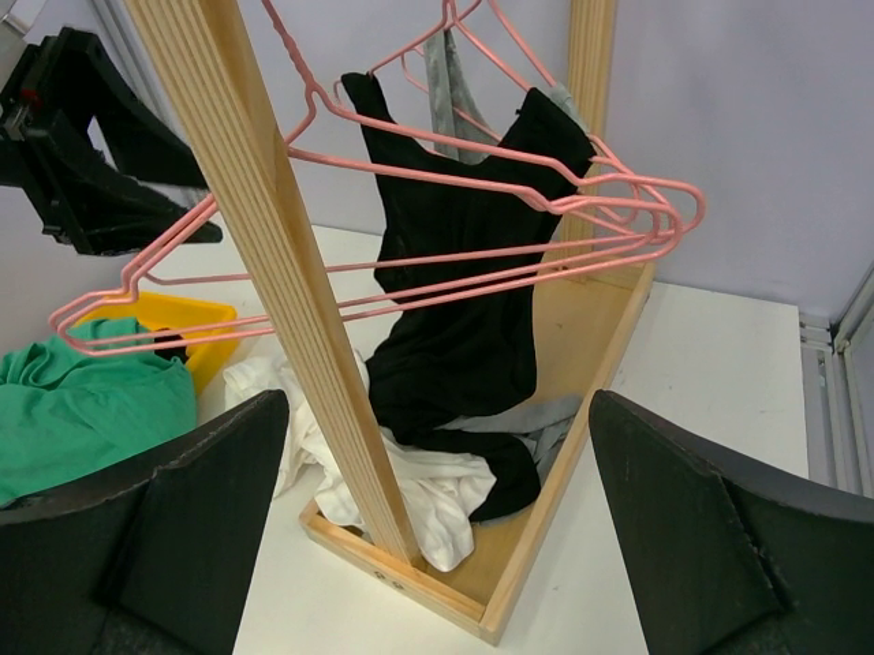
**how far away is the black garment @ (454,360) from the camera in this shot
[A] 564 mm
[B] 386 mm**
A

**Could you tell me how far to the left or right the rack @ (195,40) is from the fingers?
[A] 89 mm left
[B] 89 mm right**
A

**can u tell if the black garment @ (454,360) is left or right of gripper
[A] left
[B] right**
B

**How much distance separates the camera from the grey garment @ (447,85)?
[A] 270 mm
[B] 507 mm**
B

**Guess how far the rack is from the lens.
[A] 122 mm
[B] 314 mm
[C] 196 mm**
C

